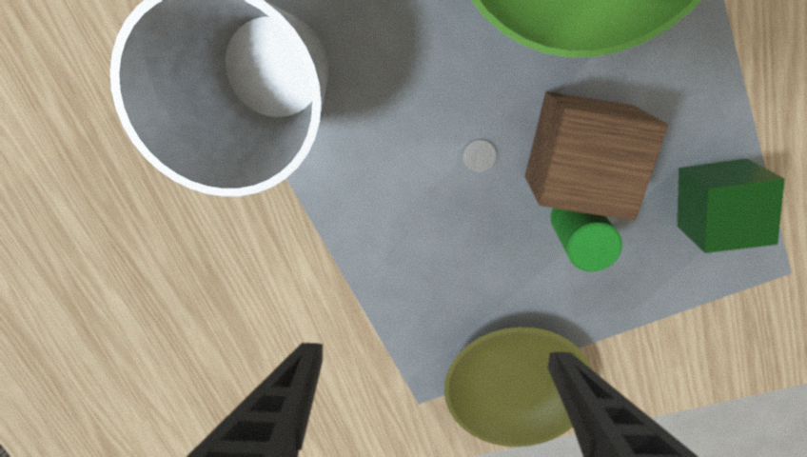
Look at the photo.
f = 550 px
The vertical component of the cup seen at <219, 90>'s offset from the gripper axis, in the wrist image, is 34 mm up.
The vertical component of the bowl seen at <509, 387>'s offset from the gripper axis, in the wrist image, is 161 mm down.
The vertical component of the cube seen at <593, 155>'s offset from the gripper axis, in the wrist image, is 9 mm up.
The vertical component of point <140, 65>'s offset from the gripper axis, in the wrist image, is 50 mm up.
